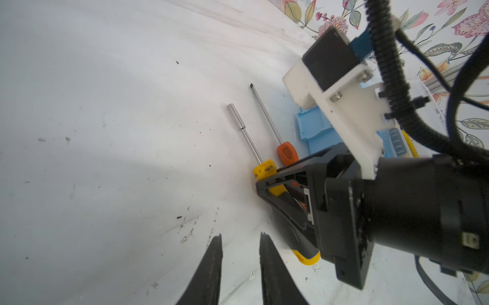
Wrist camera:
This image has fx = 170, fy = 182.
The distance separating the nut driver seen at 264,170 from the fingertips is 10.9 centimeters.
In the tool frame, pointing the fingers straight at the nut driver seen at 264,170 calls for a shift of 2.8 centimeters right and 2.2 centimeters down.
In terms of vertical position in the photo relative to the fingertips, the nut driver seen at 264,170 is further up.
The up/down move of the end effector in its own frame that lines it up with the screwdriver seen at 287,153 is 2.2 centimeters down.
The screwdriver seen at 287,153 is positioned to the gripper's right.
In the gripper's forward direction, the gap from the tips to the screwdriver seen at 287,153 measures 14.1 centimeters.
